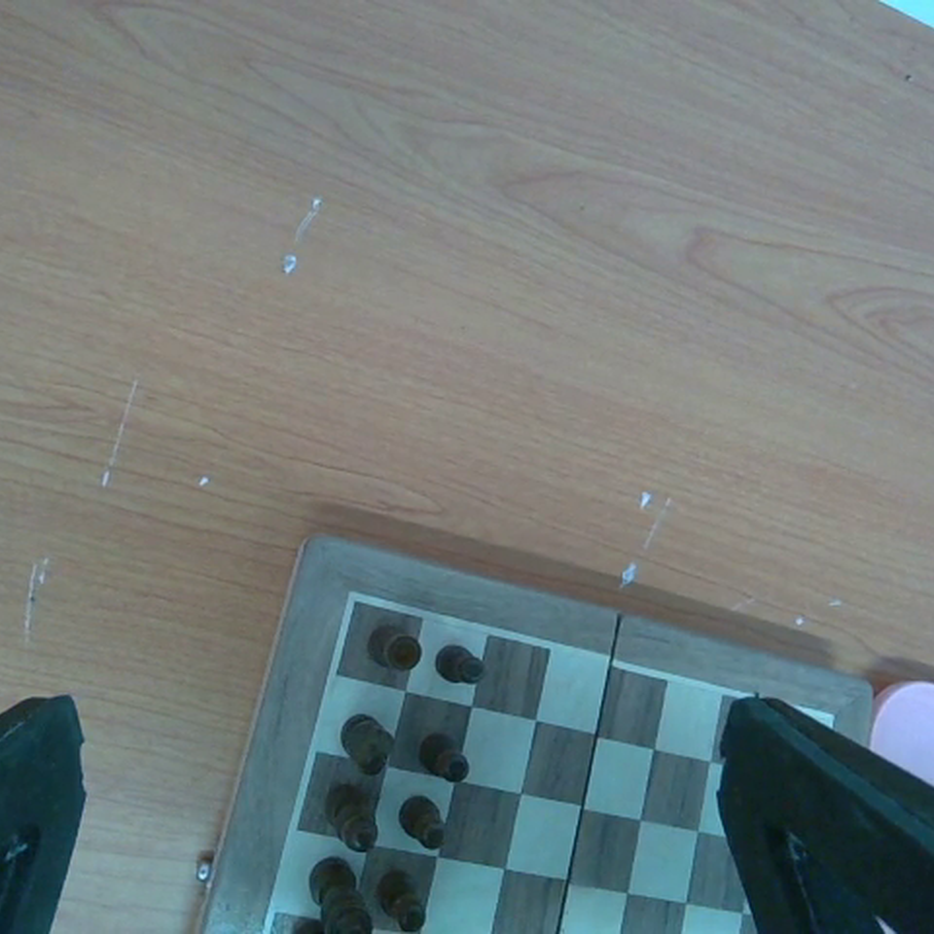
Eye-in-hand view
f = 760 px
Give the two-axis move, ignoring depth, that centers the gripper on the dark brown pawn seen at (419,816). Measure in millimeters. 7 millimetres to the right, 179 millimetres down
How far does the TCP still need to travel forward to reach the level of the dark brown pawn seen at (419,816) (millimeters)? 143 millimetres
